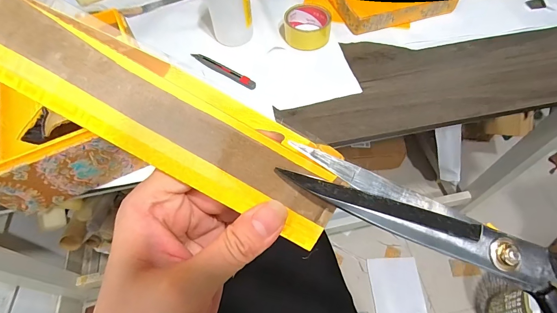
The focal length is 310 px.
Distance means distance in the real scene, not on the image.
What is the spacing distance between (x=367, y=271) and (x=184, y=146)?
1.033 meters

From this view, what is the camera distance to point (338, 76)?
0.551 meters

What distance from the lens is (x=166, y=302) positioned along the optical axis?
0.131 meters

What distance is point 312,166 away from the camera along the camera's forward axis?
0.153m

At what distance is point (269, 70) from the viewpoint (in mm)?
565

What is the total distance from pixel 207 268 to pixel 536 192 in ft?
5.192

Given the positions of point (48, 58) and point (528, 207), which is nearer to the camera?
point (48, 58)

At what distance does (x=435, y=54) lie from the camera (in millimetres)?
572

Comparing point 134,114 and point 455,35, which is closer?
point 134,114

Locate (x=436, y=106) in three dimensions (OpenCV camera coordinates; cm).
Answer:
(26.6, -8.4, 51.0)

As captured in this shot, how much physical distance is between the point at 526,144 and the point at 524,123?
15.50 inches

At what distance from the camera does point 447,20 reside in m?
0.620

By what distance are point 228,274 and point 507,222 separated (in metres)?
1.302

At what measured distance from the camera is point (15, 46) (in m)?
0.151

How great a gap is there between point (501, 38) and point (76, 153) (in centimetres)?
74.7

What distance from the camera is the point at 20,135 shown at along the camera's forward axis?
1.401ft

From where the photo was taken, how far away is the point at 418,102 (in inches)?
20.20

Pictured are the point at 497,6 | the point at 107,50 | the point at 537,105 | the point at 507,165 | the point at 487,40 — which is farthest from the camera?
the point at 507,165

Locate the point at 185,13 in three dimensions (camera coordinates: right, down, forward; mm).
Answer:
(-203, -313, 669)

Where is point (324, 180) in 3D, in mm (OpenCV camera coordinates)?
(23, 12, 154)

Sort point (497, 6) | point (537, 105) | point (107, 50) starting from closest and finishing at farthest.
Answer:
1. point (107, 50)
2. point (537, 105)
3. point (497, 6)

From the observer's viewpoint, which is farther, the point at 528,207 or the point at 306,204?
the point at 528,207

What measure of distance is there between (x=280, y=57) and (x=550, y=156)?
141.0 centimetres
